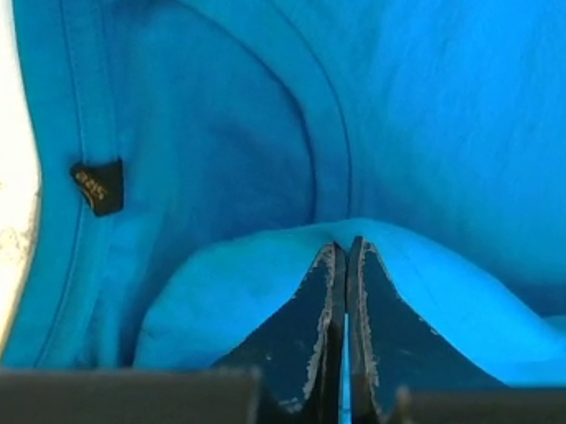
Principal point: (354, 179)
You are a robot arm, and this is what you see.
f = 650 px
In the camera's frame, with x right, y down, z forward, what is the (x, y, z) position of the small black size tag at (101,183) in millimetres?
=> (-79, 1, 202)
